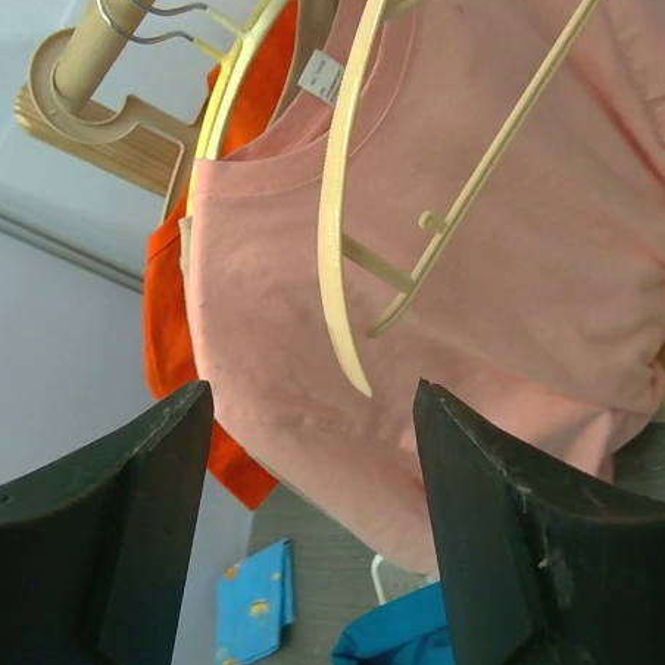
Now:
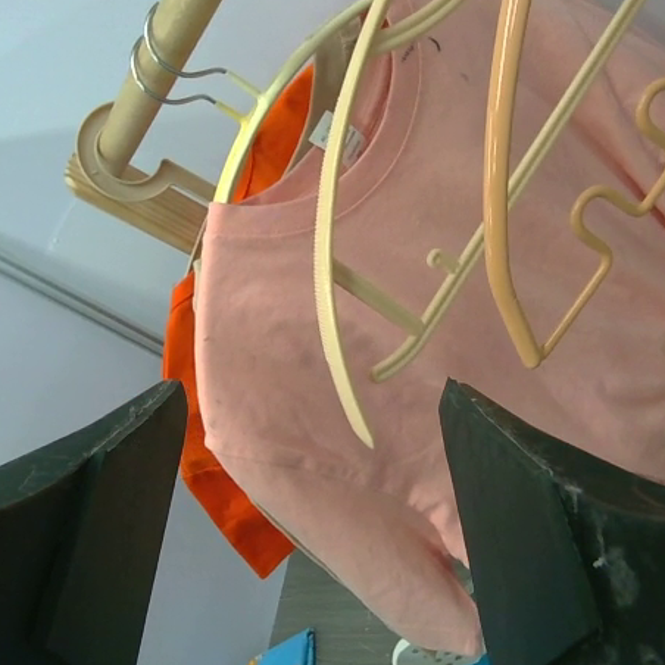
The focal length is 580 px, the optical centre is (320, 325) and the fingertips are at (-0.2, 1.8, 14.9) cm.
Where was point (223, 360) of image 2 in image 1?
[220, 326]
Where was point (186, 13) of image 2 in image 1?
out of view
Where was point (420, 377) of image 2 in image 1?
[410, 328]
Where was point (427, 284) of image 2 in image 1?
[417, 239]
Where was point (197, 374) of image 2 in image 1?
[194, 338]
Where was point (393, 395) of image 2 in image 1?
[386, 347]
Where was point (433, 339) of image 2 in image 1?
[423, 291]
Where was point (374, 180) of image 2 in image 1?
[368, 127]
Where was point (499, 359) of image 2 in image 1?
[488, 306]
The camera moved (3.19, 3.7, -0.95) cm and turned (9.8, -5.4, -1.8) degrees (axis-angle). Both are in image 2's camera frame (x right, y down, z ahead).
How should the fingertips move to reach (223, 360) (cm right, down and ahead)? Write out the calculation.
Match in image 1: (220, 326)
Lens distortion: small
With the camera's turn undone = (220, 326) rotated by (-9.8, 5.4, 1.8) degrees = (273, 423)
Disparity in y = 423 - 360 = 63 px
Pixels from centre = 423 - 325 = 98 px
Depth = (focal length · move down - pixels from centre · move ahead) / disparity = (580 · 3.7 - 98 · (-0.95)) / 63 = (2146 - (-93.1)) / 63 = 2239.1 / 63 = 35.5 cm
Right of the camera = (x - centre x) · depth / focal length = (223 - 320) · 35.5 / 580 = -5.9 cm
Down from the camera = (y - centre y) · depth / focal length = (360 - 325) · 35.5 / 580 = 2.1 cm
Offset = (right, down, depth) - fingertips = (-5.9, 2.1, 35.5) - (-0.2, 1.8, 14.9) = (-5.7, 0.3, 20.6) cm
Between the fingers? no
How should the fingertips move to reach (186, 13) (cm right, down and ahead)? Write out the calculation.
Match in image 1: out of view, so can't triangulate
Estimated depth ≈ 31.8 cm
Right of the camera ≈ -7.4 cm
Down from the camera ≈ -17.3 cm
Offset = (right, down, depth) - fingertips = (-7.4, -17.3, 31.8) - (-0.2, 1.8, 14.9) = (-7.2, -19.1, 16.9) cm
Between the fingers? no
